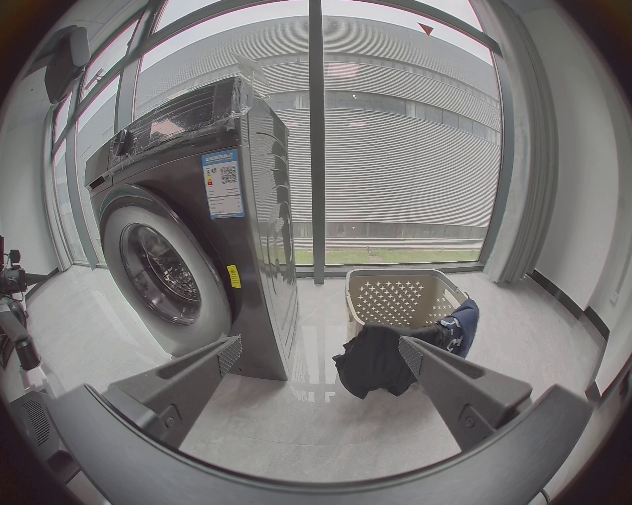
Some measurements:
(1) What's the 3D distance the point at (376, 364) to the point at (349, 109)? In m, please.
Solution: 1.162 m or so.
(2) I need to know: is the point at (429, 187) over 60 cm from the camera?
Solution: yes
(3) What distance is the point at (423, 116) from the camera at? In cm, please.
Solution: Its depth is about 76.7 cm.
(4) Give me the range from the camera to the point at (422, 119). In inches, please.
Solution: The point at (422, 119) sits about 30.6 in away.
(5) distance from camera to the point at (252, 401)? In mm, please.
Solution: Estimated at 451 mm.
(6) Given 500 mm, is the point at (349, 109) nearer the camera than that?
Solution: no
